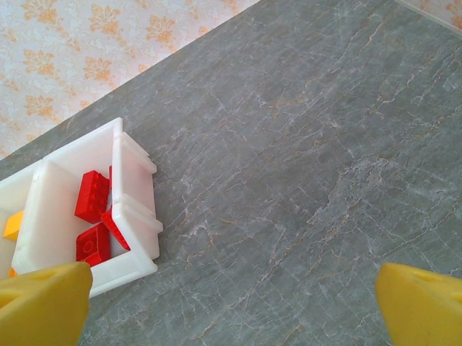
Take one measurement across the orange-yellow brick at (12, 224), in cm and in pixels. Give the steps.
Real span: about 3.5 cm
Edges: (9, 239), (15, 213)
Apparent span = sqrt((15 - 9)^2 + (239 - 213)^2) = 27 px
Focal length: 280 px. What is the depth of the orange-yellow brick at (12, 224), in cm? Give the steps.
Depth = focal length * real span / apparent span = 280 * 3.5 / 27 = 36.3 cm
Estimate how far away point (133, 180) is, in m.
0.31
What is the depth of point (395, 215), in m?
0.24
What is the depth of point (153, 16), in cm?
50.5
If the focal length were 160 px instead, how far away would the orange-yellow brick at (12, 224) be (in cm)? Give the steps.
Depth = focal length * real span / apparent span = 160 * 3.5 / 27 = 20.7 cm
